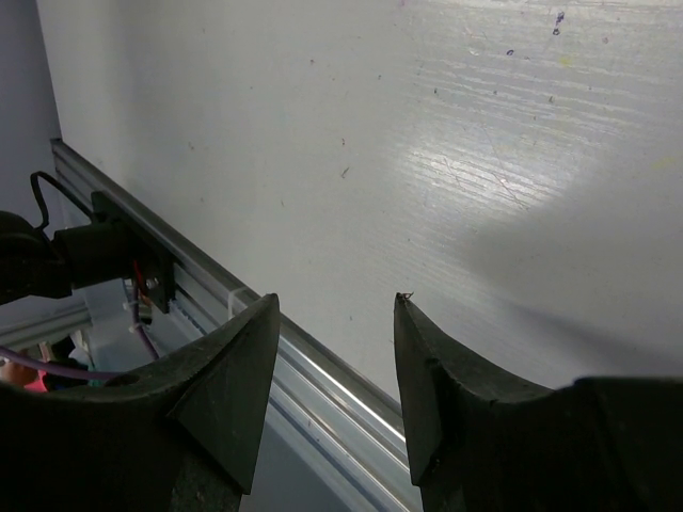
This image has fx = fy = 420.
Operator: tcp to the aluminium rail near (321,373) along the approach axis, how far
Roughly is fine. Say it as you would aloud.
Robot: Three centimetres
